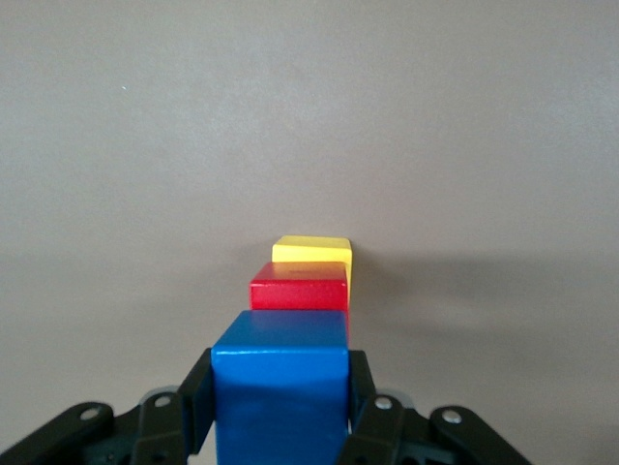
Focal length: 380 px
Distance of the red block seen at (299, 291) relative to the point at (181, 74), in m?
0.191 meters
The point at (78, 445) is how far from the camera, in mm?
97 millimeters
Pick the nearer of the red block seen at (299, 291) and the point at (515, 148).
The red block seen at (299, 291)
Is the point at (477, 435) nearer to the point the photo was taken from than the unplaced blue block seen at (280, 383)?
Yes
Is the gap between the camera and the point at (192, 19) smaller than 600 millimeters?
Yes
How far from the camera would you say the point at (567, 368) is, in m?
0.280 meters
